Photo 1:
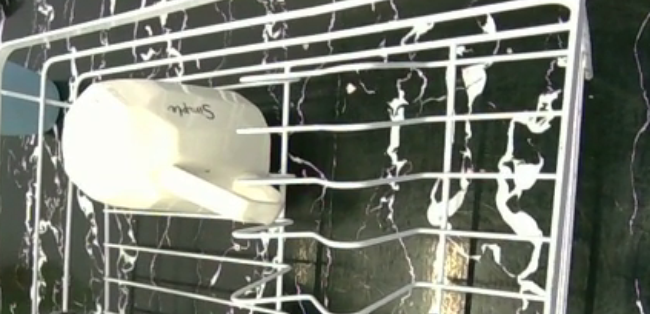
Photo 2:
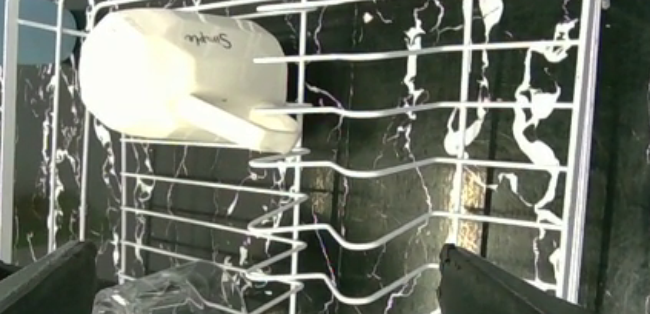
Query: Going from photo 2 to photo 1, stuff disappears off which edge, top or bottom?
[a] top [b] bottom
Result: b
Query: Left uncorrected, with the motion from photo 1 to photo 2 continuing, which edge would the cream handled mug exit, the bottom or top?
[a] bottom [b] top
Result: b
